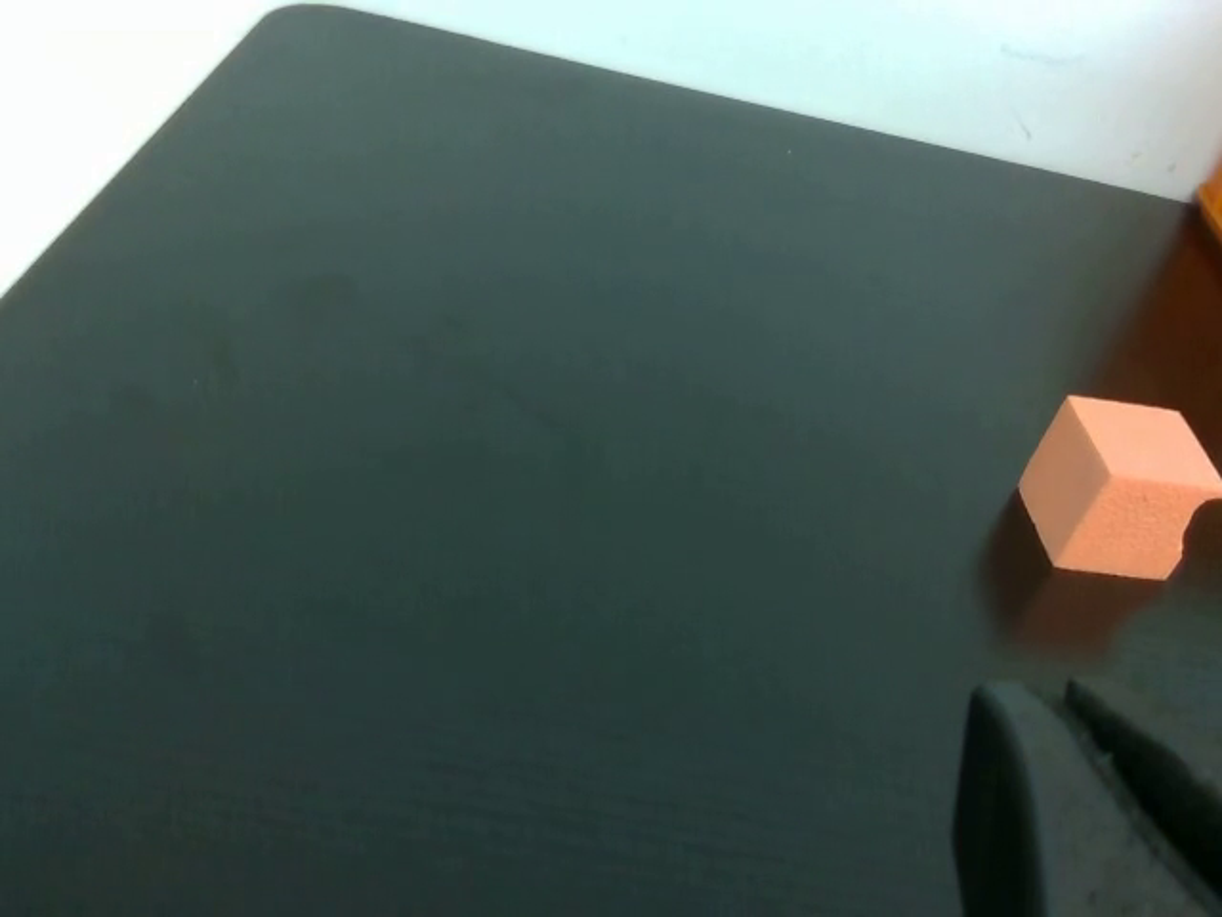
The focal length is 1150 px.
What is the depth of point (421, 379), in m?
0.35
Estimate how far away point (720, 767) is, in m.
0.26
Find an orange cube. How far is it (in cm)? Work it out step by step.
Position in the image: (1117, 486)
Opposite edges: (1022, 474), (1203, 502)
Apparent size = √((1203 - 1022)² + (502 - 474)²) = 183 px
Physical size ≈ 5.2 cm
Depth = focal length × physical size / apparent size = 1150 × 5.2 / 183 = 32.7 cm
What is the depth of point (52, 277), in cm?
34.9
